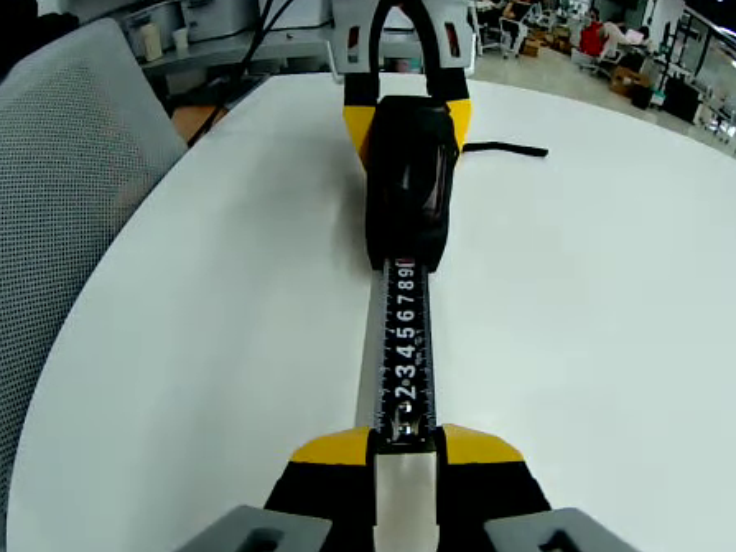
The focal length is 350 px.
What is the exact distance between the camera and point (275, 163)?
0.943ft

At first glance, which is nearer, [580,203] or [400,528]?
[400,528]

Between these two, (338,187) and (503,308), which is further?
(338,187)

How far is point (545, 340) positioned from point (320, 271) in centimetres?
13.4

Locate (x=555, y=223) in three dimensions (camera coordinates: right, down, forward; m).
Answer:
(0.140, -0.040, 0.233)

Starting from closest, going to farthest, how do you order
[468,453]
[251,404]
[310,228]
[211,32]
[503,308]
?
[468,453] < [251,404] < [503,308] < [310,228] < [211,32]

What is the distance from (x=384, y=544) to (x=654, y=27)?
596.6 cm

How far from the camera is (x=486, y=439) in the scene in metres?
0.087

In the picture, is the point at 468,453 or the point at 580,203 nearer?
the point at 468,453

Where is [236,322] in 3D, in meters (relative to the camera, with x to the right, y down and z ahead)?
(-0.072, 0.025, 0.181)

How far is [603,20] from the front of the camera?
128.39 inches

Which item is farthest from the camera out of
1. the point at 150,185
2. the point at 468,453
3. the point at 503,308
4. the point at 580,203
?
the point at 150,185

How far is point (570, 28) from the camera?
3.470 m

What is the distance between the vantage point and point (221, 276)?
20.3 cm

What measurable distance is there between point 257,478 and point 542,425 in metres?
0.130

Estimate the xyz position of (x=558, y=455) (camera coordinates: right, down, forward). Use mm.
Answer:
(84, 84, 126)

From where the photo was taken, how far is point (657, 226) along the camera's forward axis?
9.26 inches

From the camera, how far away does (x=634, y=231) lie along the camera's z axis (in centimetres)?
23.0

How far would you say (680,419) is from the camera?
0.124 metres

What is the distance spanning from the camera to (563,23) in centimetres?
349.3

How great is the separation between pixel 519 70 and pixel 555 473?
3989mm

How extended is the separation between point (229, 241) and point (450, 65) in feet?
0.607

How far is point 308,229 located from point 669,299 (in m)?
0.263
